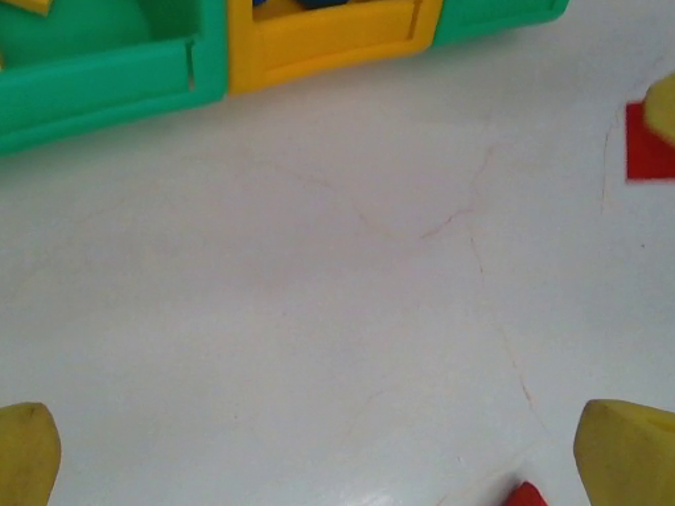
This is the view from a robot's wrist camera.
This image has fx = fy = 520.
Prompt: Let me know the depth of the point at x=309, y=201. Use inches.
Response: 10.2 in

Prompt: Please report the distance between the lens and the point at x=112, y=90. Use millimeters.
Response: 183 mm

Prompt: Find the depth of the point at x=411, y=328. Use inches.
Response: 10.8 in

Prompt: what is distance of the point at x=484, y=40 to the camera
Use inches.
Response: 13.4 in

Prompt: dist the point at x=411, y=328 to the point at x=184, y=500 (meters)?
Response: 0.134 m

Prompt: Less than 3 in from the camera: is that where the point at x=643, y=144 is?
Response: no

